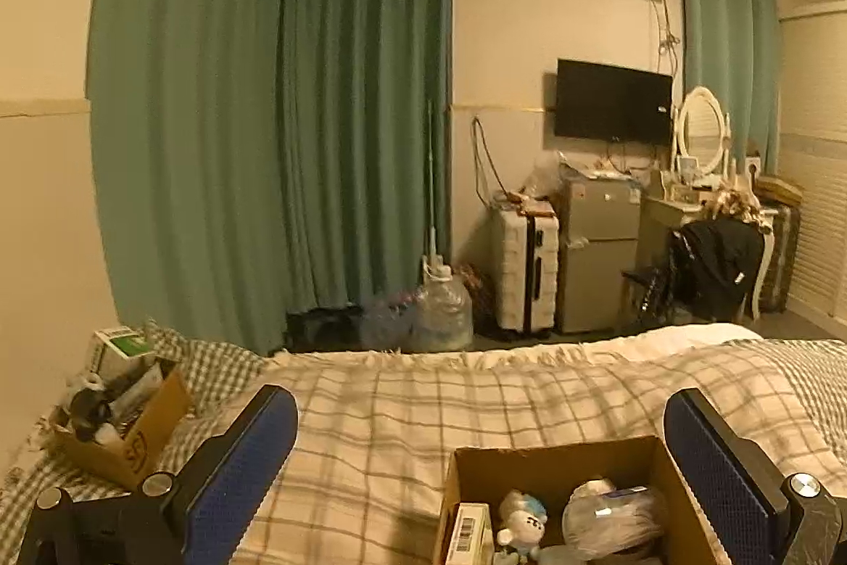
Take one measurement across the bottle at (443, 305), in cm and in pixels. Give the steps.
True size ≈ 23.2 cm
Edge pixels: (417, 305), (470, 305)
Size in pixels = 470 - 417 = 53 px
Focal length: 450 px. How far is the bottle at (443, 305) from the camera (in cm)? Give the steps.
Distance from the camera = focal length * true size / size in pixels = 450 * 23.2 / 53 = 197.0 cm
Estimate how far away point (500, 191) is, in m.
2.452
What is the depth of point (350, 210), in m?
2.402
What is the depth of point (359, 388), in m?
0.628
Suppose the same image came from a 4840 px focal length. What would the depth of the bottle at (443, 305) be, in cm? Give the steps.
Distance from the camera = focal length * true size / size in pixels = 4840 * 23.2 / 53 = 2118.6 cm
